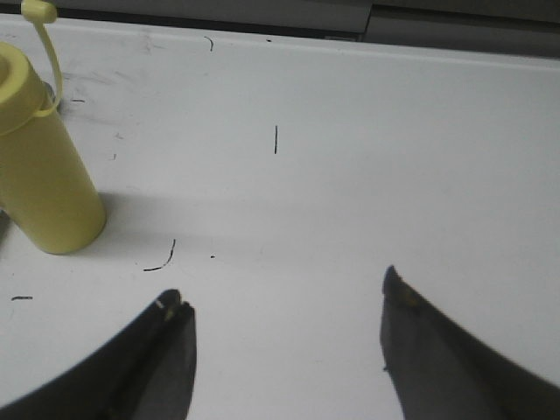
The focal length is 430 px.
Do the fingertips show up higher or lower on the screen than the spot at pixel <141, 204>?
lower
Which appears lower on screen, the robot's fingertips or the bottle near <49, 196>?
the robot's fingertips
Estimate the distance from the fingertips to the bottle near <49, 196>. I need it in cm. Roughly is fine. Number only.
24
